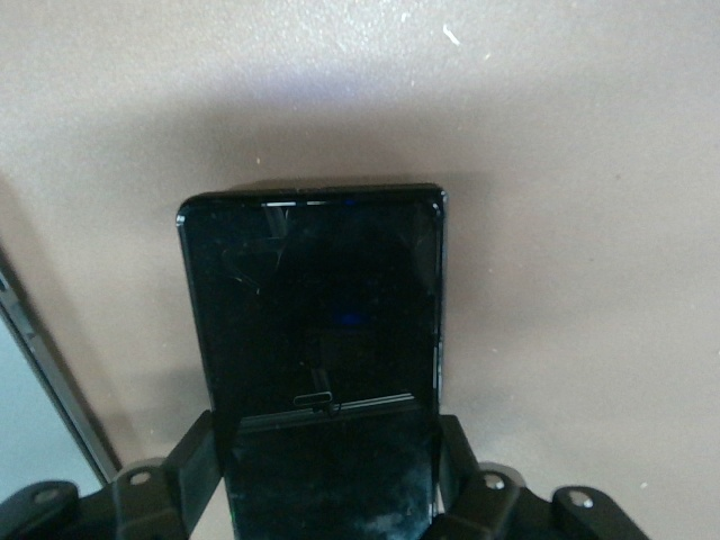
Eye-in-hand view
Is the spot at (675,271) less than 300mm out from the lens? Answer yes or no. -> yes
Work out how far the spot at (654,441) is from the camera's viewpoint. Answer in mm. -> around 160mm
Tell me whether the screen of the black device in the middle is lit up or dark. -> The screen is dark, showing only reflections.
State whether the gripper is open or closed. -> The gripper's jaws are apart, with a dark device between them.
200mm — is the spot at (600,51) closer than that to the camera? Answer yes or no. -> yes
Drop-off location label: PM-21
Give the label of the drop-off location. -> The drop-off location label is PM-21.
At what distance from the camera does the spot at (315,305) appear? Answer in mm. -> around 119mm
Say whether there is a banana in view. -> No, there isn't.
